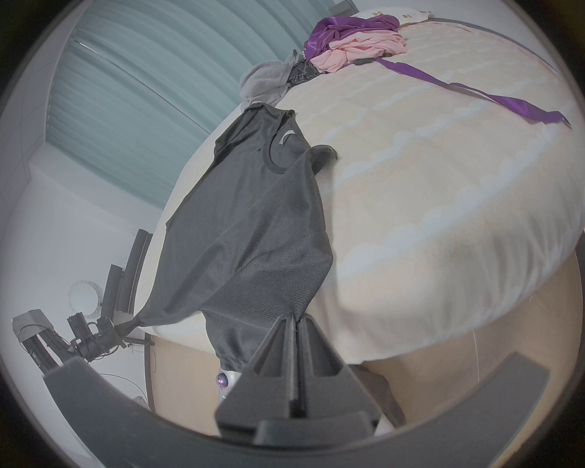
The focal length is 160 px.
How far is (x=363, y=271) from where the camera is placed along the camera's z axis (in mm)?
98

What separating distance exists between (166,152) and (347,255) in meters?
2.229

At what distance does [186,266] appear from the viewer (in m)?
0.268

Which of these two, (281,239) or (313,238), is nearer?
(313,238)

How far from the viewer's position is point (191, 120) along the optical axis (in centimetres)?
121.2

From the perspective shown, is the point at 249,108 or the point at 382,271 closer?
the point at 382,271

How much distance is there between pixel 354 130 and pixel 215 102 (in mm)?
1683

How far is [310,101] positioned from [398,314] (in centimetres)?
35.5

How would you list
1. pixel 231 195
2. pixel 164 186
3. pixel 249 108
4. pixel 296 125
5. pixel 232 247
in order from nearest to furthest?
pixel 232 247, pixel 296 125, pixel 231 195, pixel 249 108, pixel 164 186

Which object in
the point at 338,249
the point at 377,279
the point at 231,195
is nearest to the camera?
the point at 377,279

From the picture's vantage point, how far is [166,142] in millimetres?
1323

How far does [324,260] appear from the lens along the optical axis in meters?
0.109

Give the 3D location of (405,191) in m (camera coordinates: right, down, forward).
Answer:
(0.083, -0.031, 0.099)

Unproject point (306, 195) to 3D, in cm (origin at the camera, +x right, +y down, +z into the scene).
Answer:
(1.2, -3.3, 13.4)

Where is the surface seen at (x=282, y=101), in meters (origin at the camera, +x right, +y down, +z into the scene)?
(-0.026, -0.364, 0.356)

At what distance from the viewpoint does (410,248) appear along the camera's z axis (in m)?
0.085

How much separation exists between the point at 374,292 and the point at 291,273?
0.200 feet

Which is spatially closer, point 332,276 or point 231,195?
point 332,276

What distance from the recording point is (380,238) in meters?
0.099

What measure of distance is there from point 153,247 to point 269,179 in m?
0.874

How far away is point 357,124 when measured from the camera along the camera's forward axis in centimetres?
15.5

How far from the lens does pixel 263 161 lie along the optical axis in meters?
0.240

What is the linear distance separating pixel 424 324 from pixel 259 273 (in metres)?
0.129
